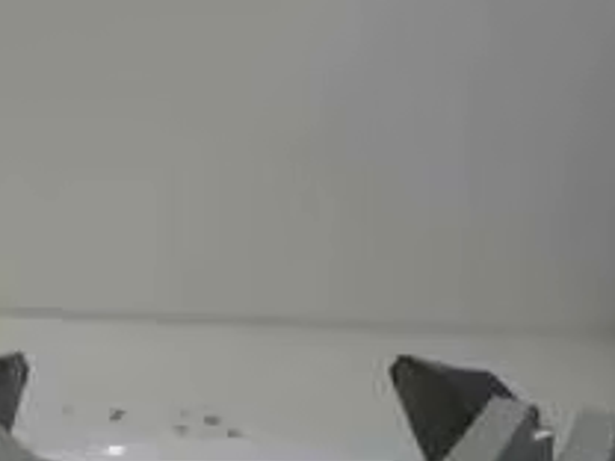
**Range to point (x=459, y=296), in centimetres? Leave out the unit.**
71.2

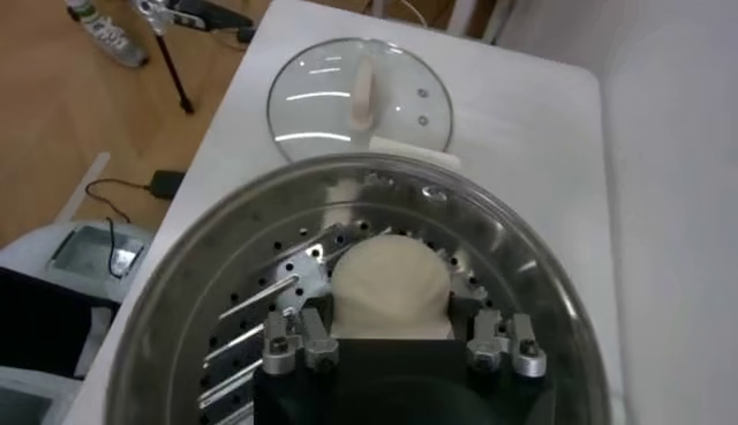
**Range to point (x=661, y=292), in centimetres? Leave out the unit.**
44.2

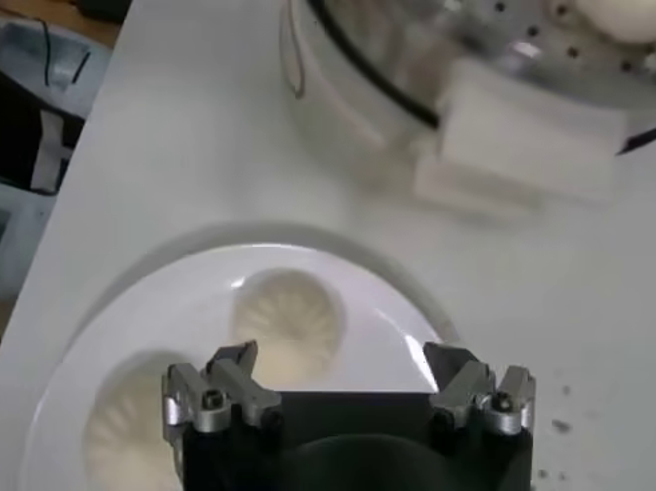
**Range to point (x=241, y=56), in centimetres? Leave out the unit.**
39.0

